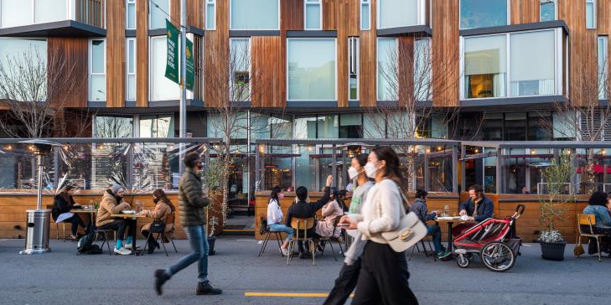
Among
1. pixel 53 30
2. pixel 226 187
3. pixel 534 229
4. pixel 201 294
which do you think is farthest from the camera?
pixel 53 30

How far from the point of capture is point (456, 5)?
2300 cm

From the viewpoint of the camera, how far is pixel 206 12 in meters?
23.3

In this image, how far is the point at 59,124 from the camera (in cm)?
2303

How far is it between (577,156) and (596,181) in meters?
0.98

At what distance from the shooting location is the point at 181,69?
17021 mm

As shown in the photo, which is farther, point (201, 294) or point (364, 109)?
point (364, 109)

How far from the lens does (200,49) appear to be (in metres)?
23.0

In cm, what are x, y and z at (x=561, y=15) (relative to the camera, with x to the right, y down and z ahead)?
(1143, -613, 2301)

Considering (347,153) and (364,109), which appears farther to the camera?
(364,109)

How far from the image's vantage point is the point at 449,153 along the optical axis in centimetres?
1508

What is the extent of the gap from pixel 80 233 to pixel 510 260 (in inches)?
422

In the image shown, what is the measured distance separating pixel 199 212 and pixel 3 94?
18.3 metres

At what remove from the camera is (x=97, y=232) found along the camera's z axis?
41.7 ft

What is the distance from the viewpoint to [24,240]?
13575mm

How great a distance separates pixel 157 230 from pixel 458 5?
699 inches

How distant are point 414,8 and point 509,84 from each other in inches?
206

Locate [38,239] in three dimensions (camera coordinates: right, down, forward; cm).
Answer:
(-588, 191, 1132)

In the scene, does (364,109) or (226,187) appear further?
(364,109)

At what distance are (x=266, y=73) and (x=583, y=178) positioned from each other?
13.3m

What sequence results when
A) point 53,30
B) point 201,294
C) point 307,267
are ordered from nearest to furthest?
1. point 201,294
2. point 307,267
3. point 53,30

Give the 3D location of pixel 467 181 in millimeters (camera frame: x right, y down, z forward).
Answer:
(6724, 1202, 21384)

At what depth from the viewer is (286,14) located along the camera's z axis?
23334 mm
